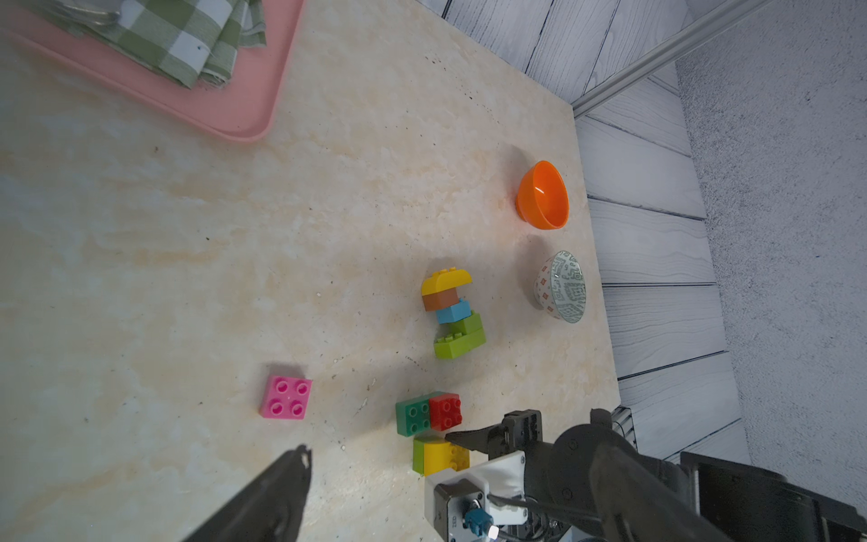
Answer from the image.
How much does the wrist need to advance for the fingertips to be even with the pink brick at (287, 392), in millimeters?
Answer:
128
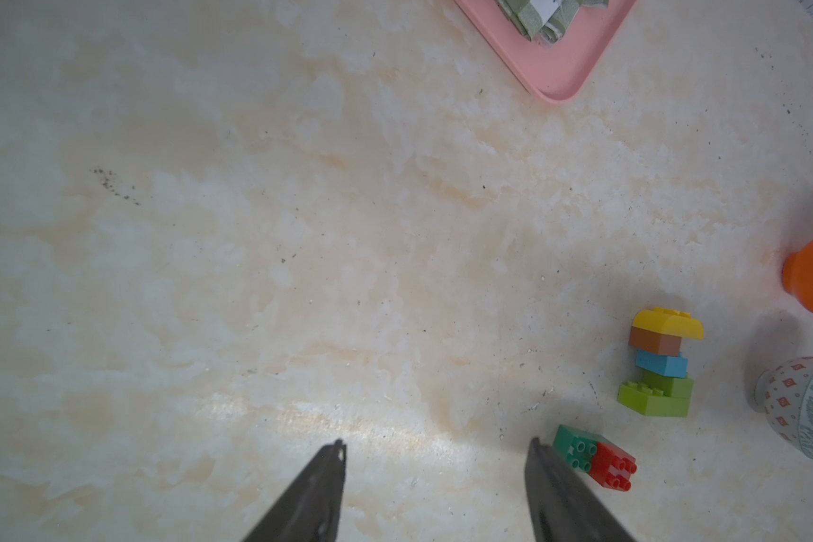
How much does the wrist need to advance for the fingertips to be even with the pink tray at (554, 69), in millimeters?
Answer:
251
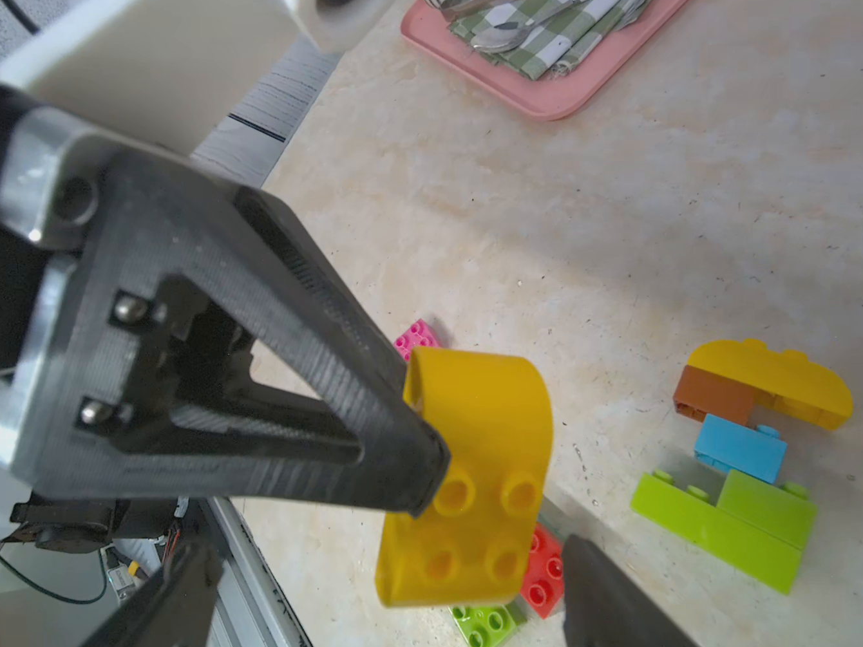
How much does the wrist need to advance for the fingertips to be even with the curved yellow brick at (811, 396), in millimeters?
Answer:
96
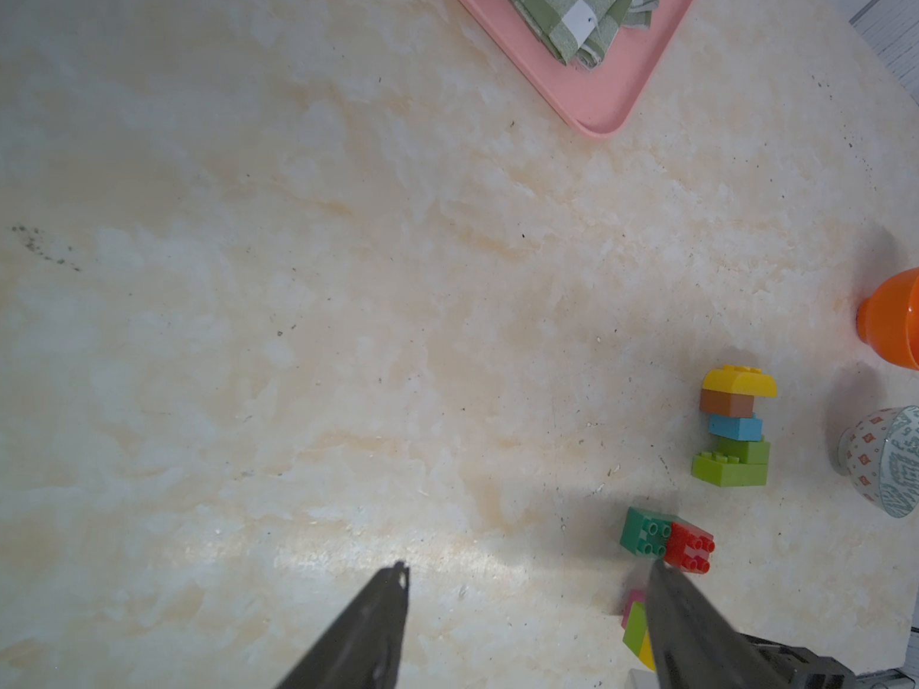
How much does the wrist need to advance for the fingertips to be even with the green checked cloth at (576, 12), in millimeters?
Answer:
276
